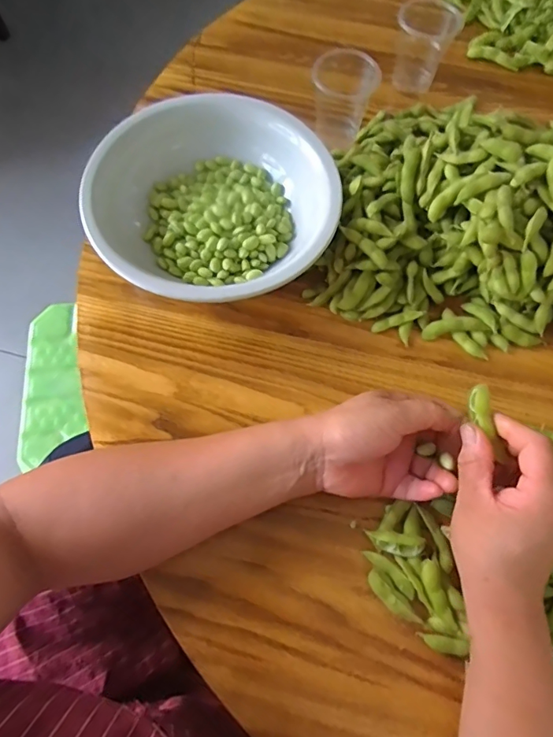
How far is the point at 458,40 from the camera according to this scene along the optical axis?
1.977 feet

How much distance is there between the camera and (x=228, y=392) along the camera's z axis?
415 millimetres

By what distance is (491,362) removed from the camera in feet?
1.416

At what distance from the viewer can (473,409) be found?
12.81 inches

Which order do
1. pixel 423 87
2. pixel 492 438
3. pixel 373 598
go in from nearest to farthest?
pixel 492 438 → pixel 373 598 → pixel 423 87

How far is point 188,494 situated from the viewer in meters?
0.324

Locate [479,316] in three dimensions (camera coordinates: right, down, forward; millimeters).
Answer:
(186, -47, 437)

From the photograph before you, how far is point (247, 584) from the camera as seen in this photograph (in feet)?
1.183

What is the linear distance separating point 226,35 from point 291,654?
0.674 meters

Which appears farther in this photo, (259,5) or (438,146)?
(259,5)

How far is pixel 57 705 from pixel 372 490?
231 mm

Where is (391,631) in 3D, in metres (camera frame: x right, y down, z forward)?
(0.085, 0.193, 0.349)

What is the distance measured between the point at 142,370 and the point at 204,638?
0.711 feet

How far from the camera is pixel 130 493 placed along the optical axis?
32.1 centimetres

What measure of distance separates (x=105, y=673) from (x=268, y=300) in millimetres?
355

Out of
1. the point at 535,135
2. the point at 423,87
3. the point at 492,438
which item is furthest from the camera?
the point at 423,87

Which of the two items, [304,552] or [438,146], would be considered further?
[438,146]

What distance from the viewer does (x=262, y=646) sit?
1.133 ft

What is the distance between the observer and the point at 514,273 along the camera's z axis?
1.327ft

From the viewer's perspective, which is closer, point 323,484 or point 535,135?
point 323,484

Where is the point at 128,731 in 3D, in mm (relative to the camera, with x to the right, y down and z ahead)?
(-76, 187, 245)

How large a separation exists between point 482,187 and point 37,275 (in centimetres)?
135.5

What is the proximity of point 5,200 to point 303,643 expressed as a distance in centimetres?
151.3
